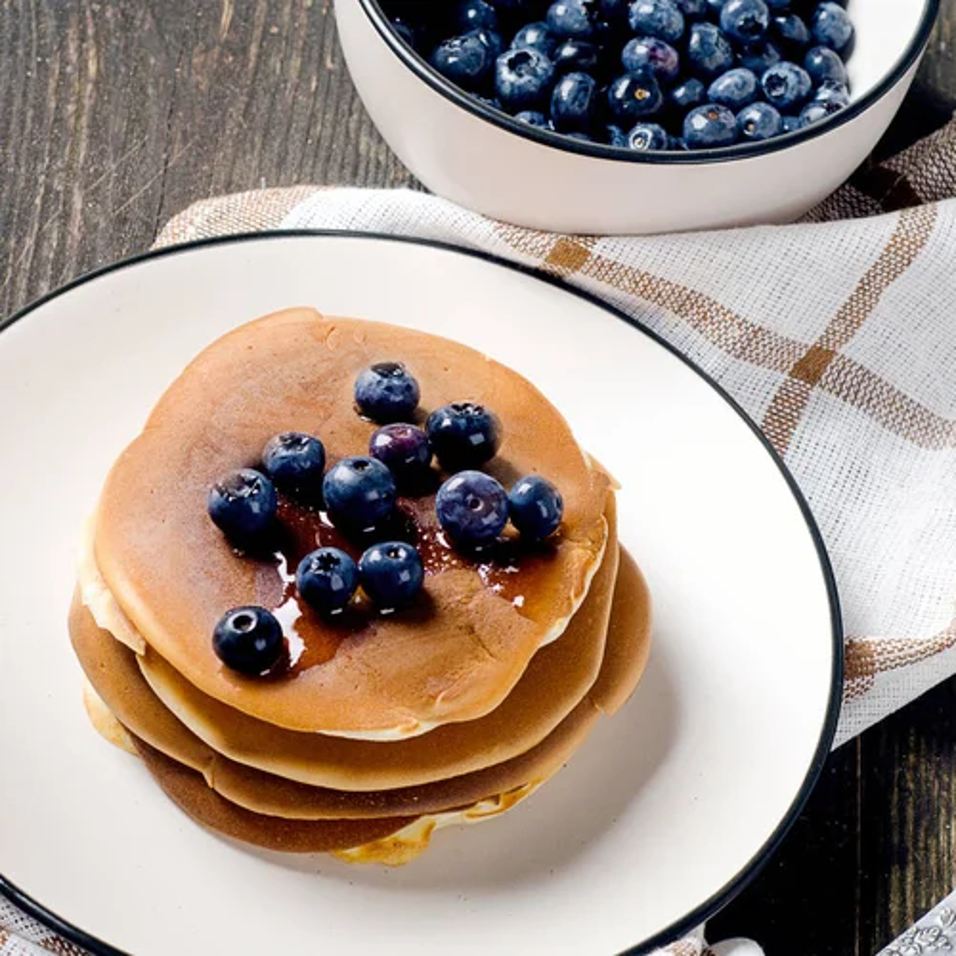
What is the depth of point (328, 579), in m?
0.732
